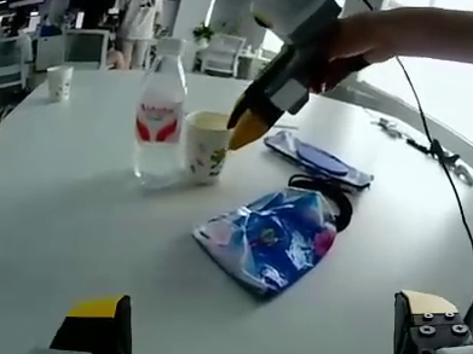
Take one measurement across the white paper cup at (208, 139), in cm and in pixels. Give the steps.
Actual size ≈ 9.9 cm
Edges: (208, 111), (208, 183)
Apparent size = 183 - 111 = 72 px
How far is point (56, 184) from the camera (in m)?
0.25
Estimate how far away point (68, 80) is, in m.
0.45
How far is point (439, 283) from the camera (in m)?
0.27
